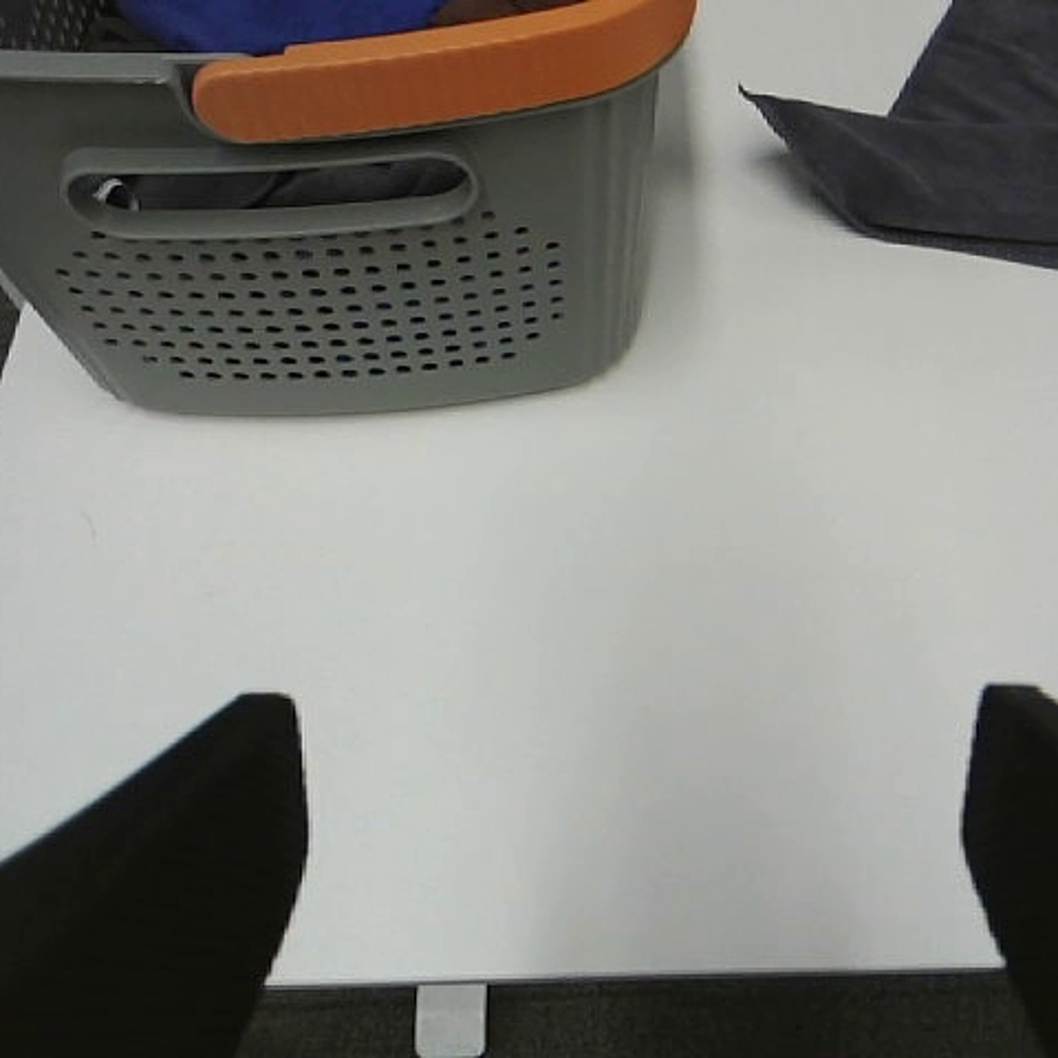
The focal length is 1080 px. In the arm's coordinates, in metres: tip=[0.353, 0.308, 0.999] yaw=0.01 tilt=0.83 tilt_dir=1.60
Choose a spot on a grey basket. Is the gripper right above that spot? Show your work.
Grey basket: pixel (492, 287)
Spot straight below the gripper: (628, 941)
Gap right in the image ≈ -0.050 m
Gap up in the image ≈ 0.209 m
Image right, in the arm's axes = (cos(yaw), sin(yaw)) = (cos(0.01), sin(0.01)) = (1.000, 0.010)
Image up, in the arm's axes = (-sin(yaw), cos(yaw)) = (-0.010, 1.000)
Move = gap right * image right + gap up * image up = -0.050 * (1.000, 0.010) + 0.209 * (-0.010, 1.000) = (-0.052, 0.208) m
New position = tip + move = (0.353, 0.308) + (-0.052, 0.208) = (0.301, 0.516) m
Length of the move = sqrt((-0.052)^2 + 0.208^2) = 0.214 m
Lined up (within 0.02 m)? 0.214 >= 0.02, so no
